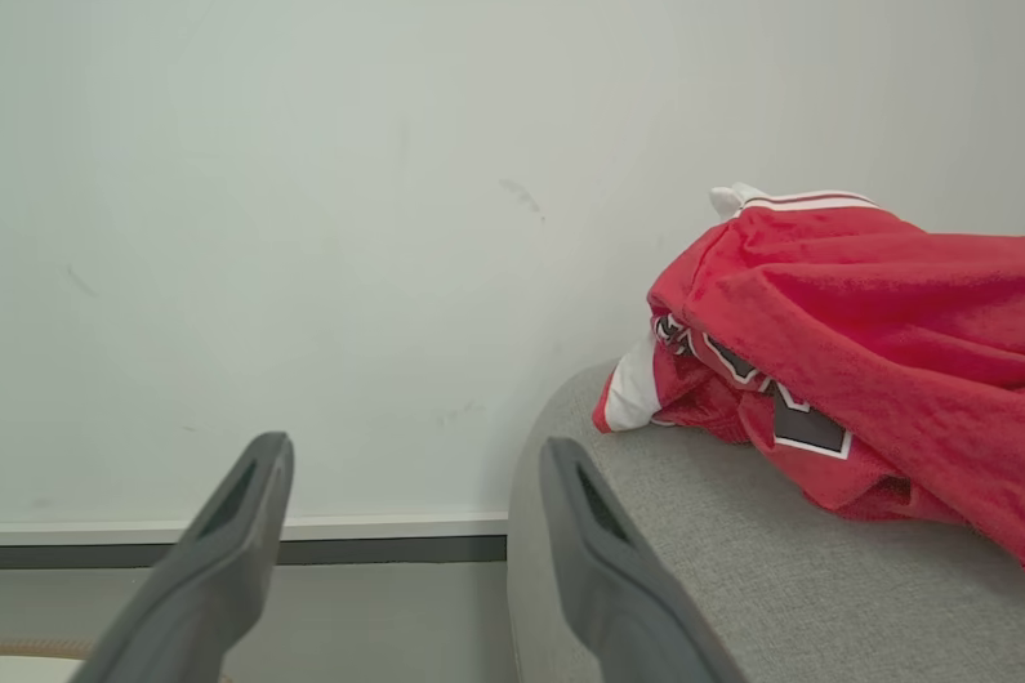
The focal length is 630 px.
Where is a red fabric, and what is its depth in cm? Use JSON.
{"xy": [949, 339], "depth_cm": 24.0}
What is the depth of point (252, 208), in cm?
56.6
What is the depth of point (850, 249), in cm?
28.2
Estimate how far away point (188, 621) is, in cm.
7.4
